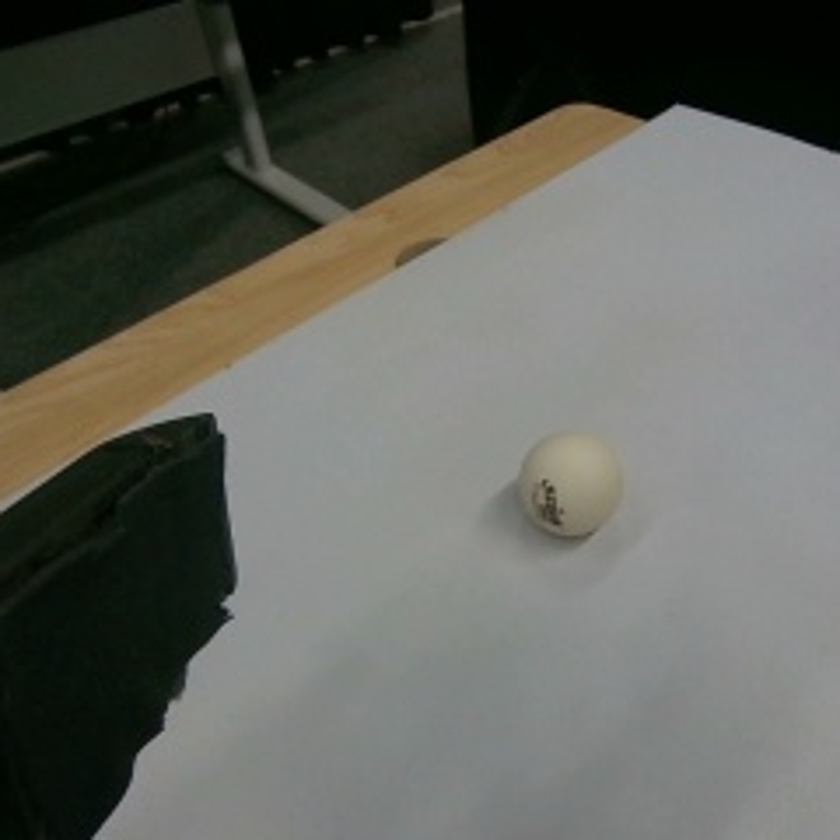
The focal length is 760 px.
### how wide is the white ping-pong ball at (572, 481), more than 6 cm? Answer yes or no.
no

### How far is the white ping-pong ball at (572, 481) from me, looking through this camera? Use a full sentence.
The white ping-pong ball at (572, 481) lies at roughly 27.6 cm from the camera.

